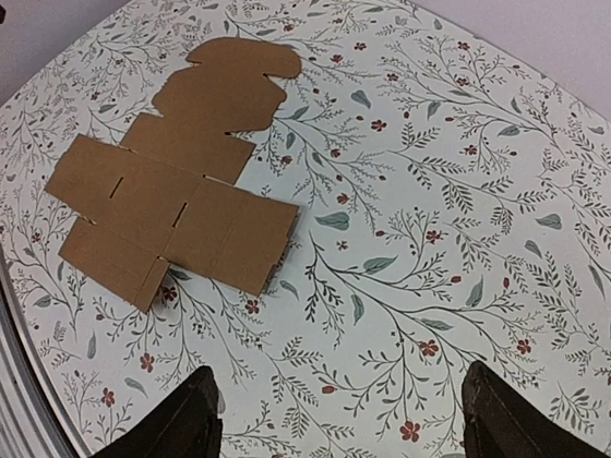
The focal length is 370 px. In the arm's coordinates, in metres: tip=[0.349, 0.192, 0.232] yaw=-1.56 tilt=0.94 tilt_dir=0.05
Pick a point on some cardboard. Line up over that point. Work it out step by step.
Cardboard: pixel (157, 204)
Spot straight below the gripper: (356, 383)
Gap right in the picture ≈ -0.213 m
Gap up in the picture ≈ 0.180 m
Picture right, in the arm's axes = (cos(yaw), sin(yaw)) = (cos(-1.56), sin(-1.56)) = (0.011, -1.000)
Picture up, in the arm's axes = (-sin(yaw), cos(yaw)) = (1.000, 0.011)
Move = gap right × picture right + gap up × picture up = -0.213 × (0.011, -1.000) + 0.180 × (1.000, 0.011) = (0.178, 0.215) m
New position = tip + move = (0.349, 0.192) + (0.178, 0.215) = (0.527, 0.407) m
Length of the move = √(0.178² + 0.215²) = 0.279 m
Already lined up (within 0.02 m)? 0.279 ≥ 0.02, so no
